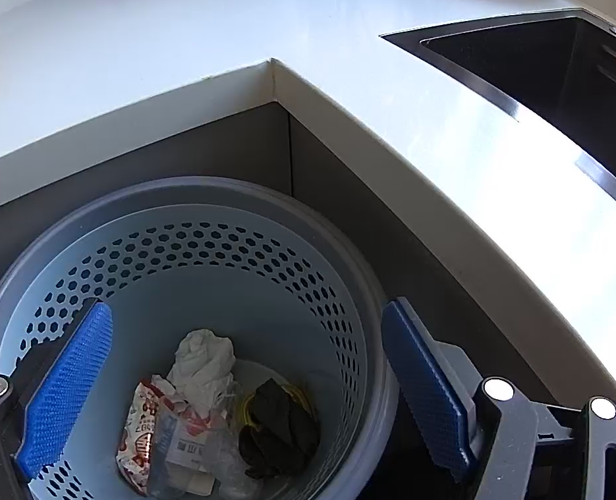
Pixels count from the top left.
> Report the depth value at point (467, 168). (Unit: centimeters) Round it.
About 19 cm.
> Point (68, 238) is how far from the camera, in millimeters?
About 260 mm.
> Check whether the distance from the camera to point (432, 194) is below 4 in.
No.
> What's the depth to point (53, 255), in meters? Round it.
About 0.25 m.
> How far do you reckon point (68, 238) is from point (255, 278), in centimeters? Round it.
About 16 cm.
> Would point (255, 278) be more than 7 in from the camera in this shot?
Yes.
